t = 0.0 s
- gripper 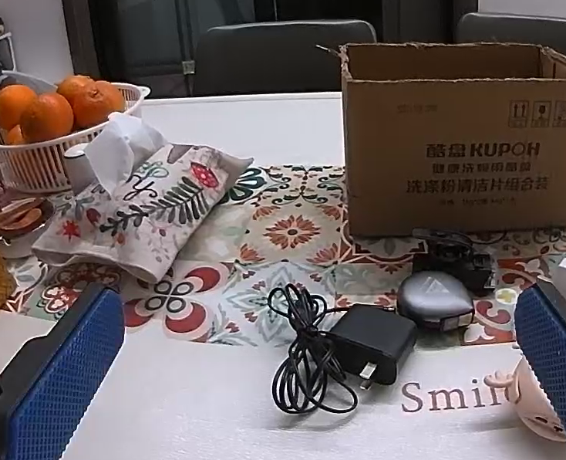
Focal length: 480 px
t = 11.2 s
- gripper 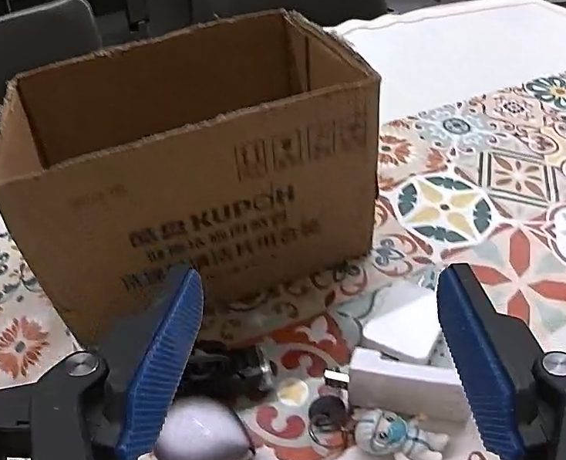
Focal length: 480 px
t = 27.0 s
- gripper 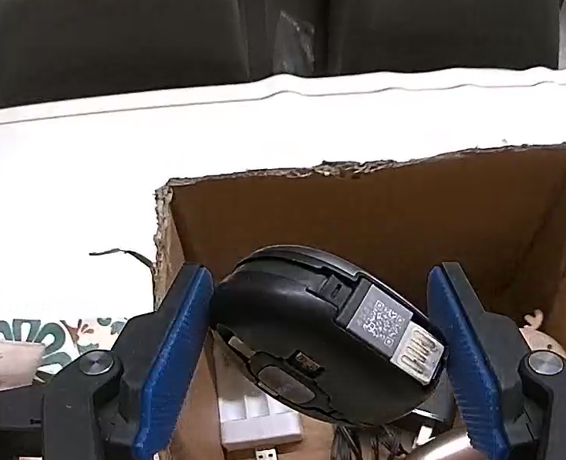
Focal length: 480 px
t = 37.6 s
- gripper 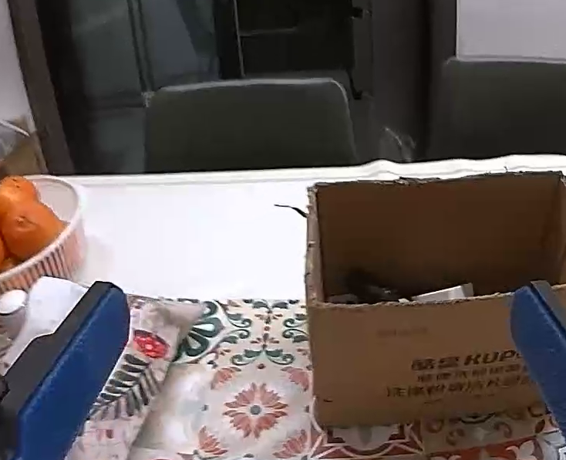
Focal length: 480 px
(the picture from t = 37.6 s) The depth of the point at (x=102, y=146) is 181.3 cm.
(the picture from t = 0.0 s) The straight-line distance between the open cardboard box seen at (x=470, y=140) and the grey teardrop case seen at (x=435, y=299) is 13.2 cm.
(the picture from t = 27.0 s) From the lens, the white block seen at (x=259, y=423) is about 25.9 cm away.
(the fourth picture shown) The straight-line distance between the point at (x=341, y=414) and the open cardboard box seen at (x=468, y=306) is 14.4 cm.
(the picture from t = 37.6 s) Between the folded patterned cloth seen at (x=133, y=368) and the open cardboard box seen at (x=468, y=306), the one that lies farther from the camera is the folded patterned cloth.
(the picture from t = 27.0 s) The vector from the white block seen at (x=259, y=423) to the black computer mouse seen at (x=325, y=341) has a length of 19.1 cm.
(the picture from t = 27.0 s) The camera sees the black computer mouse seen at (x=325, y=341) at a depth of 9.2 cm.
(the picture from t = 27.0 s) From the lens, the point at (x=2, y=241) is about 37.7 cm away.
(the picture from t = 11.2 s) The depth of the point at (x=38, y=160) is 32.8 cm.
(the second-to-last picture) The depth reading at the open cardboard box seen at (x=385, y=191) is 22.9 cm.
